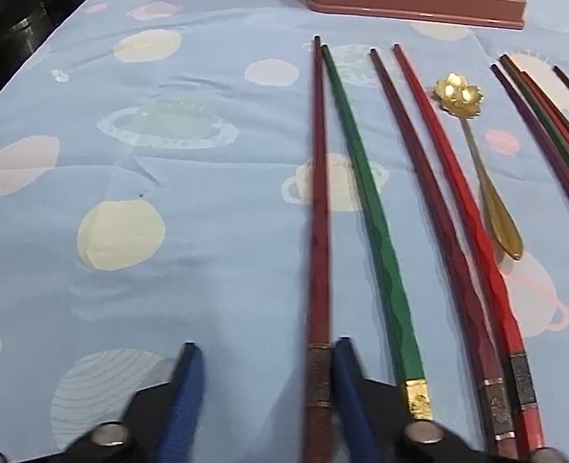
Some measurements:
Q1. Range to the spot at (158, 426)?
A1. 0.077 m.

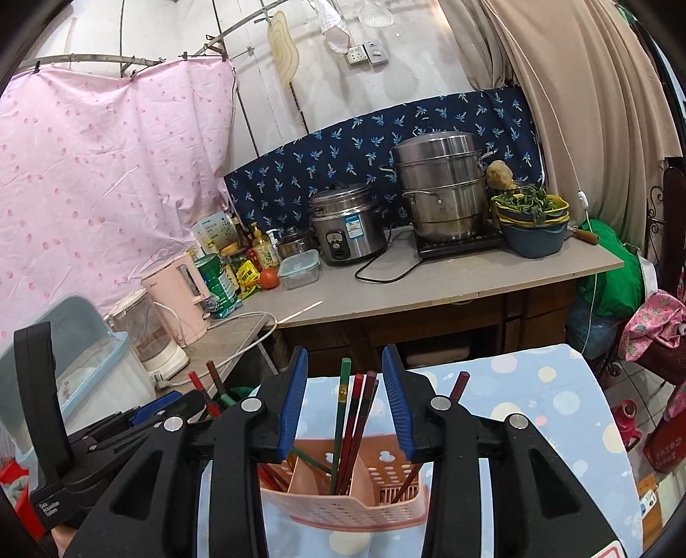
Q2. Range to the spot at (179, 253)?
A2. 0.889 m.

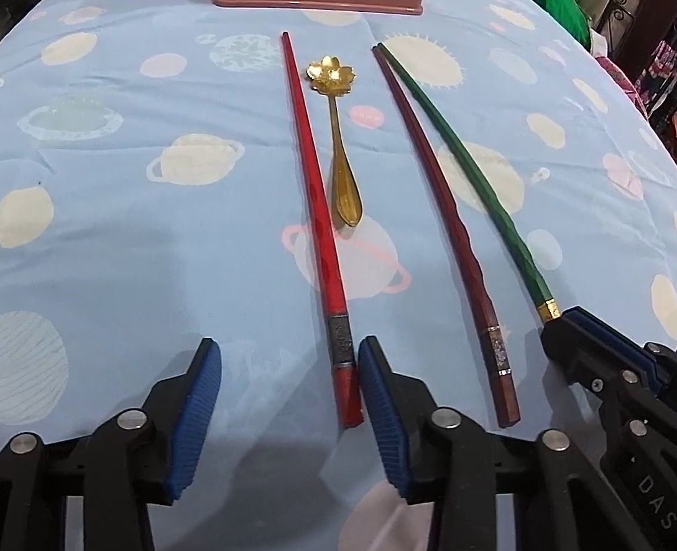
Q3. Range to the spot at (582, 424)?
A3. 0.138 m.

